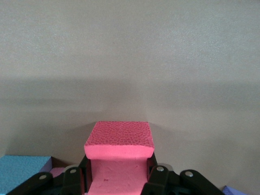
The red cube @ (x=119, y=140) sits 5 inches from the camera.
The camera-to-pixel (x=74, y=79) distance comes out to 7 inches.
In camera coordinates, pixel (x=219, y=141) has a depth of 8 inches.
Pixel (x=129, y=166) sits 5 inches from the camera.
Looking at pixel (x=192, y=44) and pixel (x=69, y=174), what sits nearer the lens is pixel (x=69, y=174).
